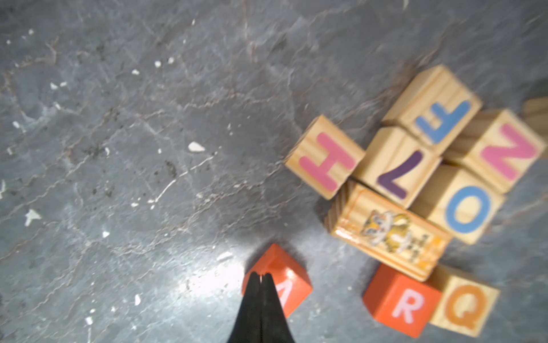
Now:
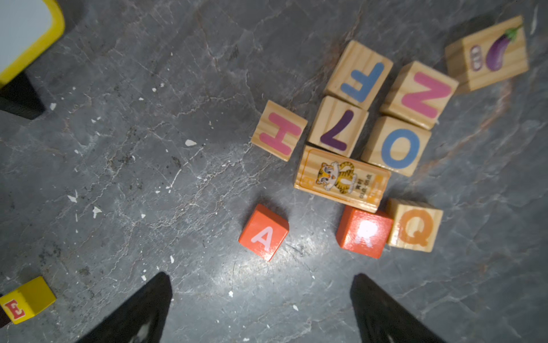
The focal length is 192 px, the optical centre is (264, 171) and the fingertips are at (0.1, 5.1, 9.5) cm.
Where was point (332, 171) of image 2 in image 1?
[383, 223]
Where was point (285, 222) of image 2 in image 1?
[305, 274]
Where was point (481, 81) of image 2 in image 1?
out of view
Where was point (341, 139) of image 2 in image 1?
[402, 185]
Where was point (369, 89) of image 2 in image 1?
[448, 129]
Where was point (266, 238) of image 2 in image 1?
[281, 295]
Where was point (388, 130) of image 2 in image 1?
[458, 185]
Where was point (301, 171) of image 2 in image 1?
[344, 216]
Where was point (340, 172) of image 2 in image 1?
[393, 225]
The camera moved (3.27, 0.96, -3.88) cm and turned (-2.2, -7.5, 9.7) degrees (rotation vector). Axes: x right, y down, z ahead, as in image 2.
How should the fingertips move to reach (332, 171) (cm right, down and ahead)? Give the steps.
Match in image 1: (383, 223)
Lens distortion: small
Without the rotation = (383, 223) rotated by (2.2, 7.5, -9.7) degrees = (427, 195)
Parallax in x = 427 - 332 = 95 px
Pixels from centre = 427 - 264 = 163 px
Depth = (focal length · move right - pixels from centre · move ahead) / parallax = (192 · 3.27 - 163 · (-3.88)) / 95 = (627.84 - (-632.44)) / 95 = 1260.28 / 95 = 13.3 cm
Right of the camera = (x - centre x) · depth / focal length = (332 - 264) · 13.3 / 192 = 4.7 cm
Down from the camera = (y - centre y) · depth / focal length = (171 - 171) · 13.3 / 192 = 0.0 cm
From the fingertips = (right, down, depth) - fingertips = (4.7, 0.0, 13.3) - (0.1, 5.1, 9.5) = (4.6, -5.1, 3.8) cm
Is that point where the fingertips would close? no
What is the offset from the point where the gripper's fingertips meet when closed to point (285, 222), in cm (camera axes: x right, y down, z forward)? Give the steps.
Match in image 1: (305, 274)
Lens distortion: small
Without the rotation = (305, 274) rotated by (2.2, 7.5, -9.7) degrees = (348, 258)
Parallax in x = 348 - 285 = 63 px
Pixels from centre = 348 - 264 = 84 px
Depth = (focal length · move right - pixels from centre · move ahead) / parallax = (192 · 3.27 - 84 · (-3.88)) / 63 = (627.84 - (-325.92)) / 63 = 953.76 / 63 = 15.1 cm
Right of the camera ≈ 1.7 cm
Down from the camera ≈ 3.8 cm
From the fingertips = (right, down, depth) - fingertips = (1.7, 3.8, 15.1) - (0.1, 5.1, 9.5) = (1.6, -1.3, 5.6) cm
Is that point where the fingertips would close? no
